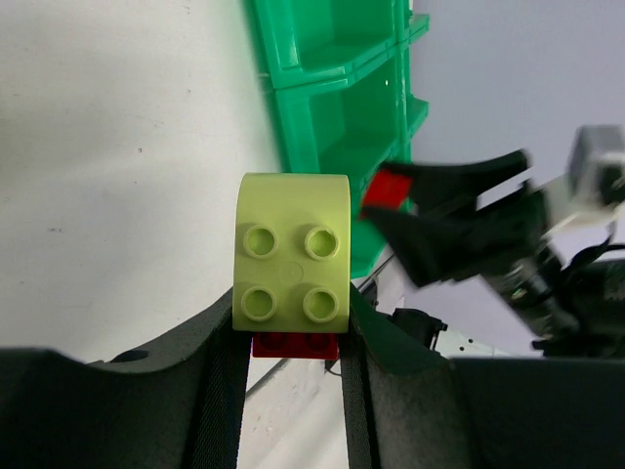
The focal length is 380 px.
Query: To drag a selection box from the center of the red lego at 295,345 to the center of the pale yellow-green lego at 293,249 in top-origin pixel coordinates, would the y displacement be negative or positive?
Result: negative
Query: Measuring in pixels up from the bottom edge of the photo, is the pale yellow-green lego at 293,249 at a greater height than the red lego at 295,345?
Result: yes
